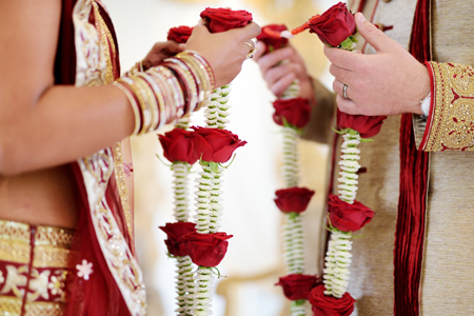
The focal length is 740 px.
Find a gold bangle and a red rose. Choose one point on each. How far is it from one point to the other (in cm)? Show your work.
Gold bangle: at (151, 99), depth ≈ 82.9 cm
Red rose: at (214, 143), depth ≈ 98.2 cm
Offset in the image plane ≈ 8.1 cm
Depth offset = 98.2 - 82.9 = 15.3 cm
Total distance = √(offset in the image plane² + depth offset²) = √(8.1² + 15.3²) = 17.3 cm
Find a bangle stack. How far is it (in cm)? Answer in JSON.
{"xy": [168, 90], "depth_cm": 84.1}
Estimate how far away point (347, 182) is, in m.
1.053
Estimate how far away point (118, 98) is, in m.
0.816
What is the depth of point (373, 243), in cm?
115.0
